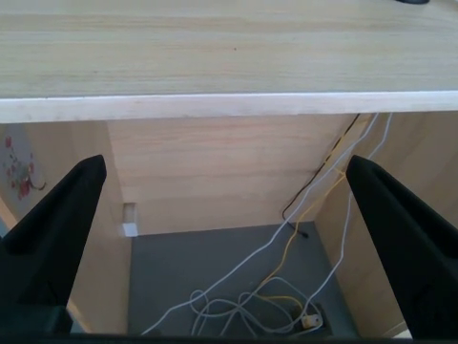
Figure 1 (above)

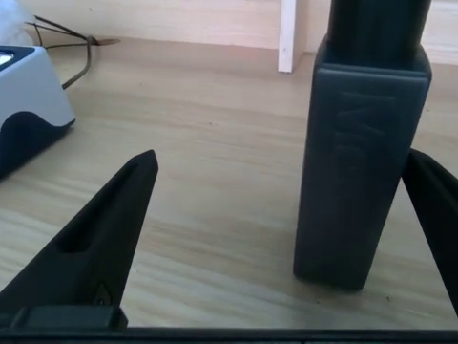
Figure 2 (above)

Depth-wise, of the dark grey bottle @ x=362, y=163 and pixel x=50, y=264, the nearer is pixel x=50, y=264.
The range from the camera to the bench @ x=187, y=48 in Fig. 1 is 9 inches.
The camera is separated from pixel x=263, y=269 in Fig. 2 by 6 inches.
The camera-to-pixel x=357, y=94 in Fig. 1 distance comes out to 8 inches.
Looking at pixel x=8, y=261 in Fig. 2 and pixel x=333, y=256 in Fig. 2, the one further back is pixel x=8, y=261 in Fig. 2.
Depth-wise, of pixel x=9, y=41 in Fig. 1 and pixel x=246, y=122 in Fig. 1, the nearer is pixel x=9, y=41 in Fig. 1.
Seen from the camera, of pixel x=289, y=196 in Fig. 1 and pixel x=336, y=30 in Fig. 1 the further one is pixel x=289, y=196 in Fig. 1.
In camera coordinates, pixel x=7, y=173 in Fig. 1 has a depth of 11 inches.
